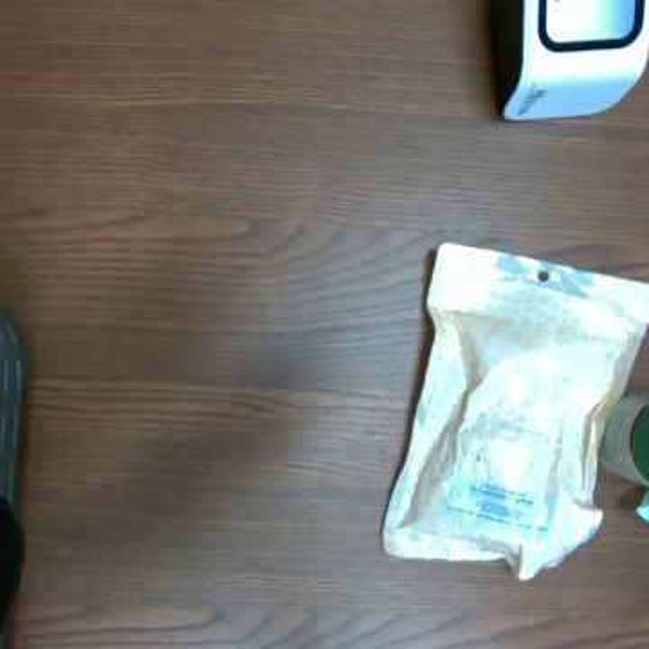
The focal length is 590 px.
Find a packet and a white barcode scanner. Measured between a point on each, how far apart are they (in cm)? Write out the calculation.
Packet: pixel (539, 323), depth ≈ 41.9 cm
White barcode scanner: pixel (572, 44), depth ≈ 38.5 cm
Gap in the image plane ≈ 18.5 cm
Depth gap = 41.9 − 38.5 = 3.4 cm
Distance = √(gap in the image plane² + depth gap²) = √(18.5² + 3.4²) = 18.8 cm
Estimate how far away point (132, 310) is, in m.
0.423
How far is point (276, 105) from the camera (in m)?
0.436
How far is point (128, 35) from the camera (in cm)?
43.1
